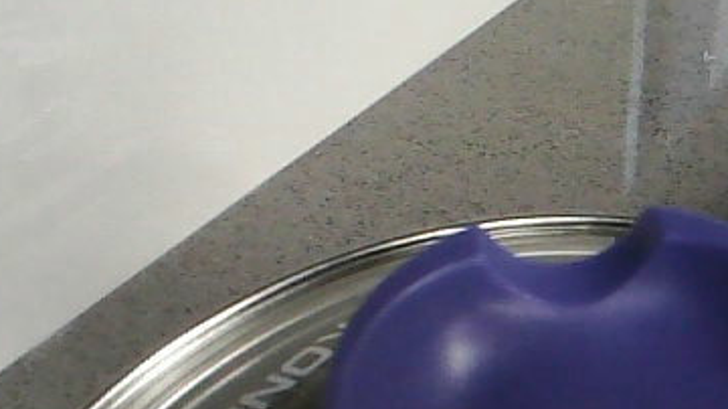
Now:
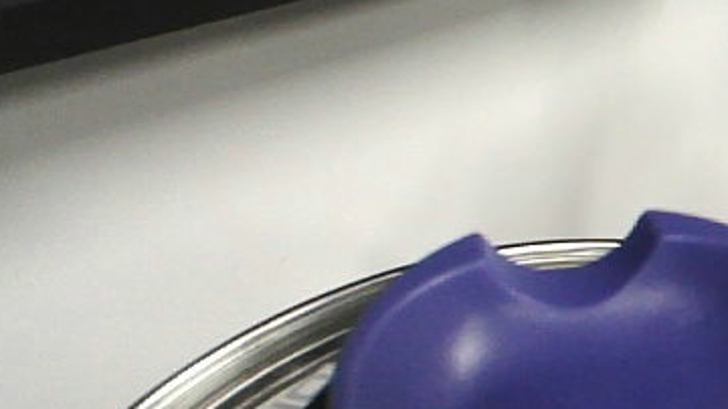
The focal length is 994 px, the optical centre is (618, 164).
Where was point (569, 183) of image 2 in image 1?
out of view
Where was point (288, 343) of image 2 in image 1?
moved
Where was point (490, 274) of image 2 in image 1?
moved
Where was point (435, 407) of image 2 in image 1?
moved
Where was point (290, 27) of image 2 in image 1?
out of view
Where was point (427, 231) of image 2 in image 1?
out of view
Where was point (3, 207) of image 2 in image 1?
out of view
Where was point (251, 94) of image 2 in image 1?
out of view
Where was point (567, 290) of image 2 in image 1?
moved
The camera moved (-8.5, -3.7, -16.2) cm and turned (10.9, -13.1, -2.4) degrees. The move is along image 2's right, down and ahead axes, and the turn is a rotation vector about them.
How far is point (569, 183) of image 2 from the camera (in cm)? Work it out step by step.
Match in image 1: out of view, so can't triangulate
Depth ≈ 50.8 cm
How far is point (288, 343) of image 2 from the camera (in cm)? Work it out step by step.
Match in image 1: it moved, so can't triangulate
Depth ≈ 17.6 cm
